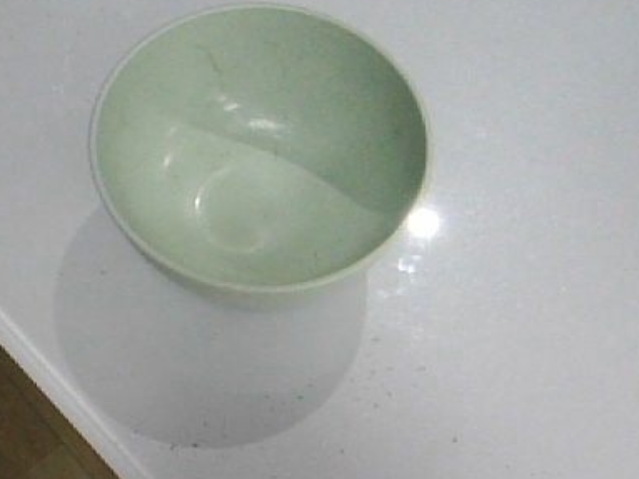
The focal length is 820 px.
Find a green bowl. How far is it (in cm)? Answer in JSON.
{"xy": [259, 141], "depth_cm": 37.1}
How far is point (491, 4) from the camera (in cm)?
42.9
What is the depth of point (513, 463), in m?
0.341
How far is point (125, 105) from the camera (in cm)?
32.7
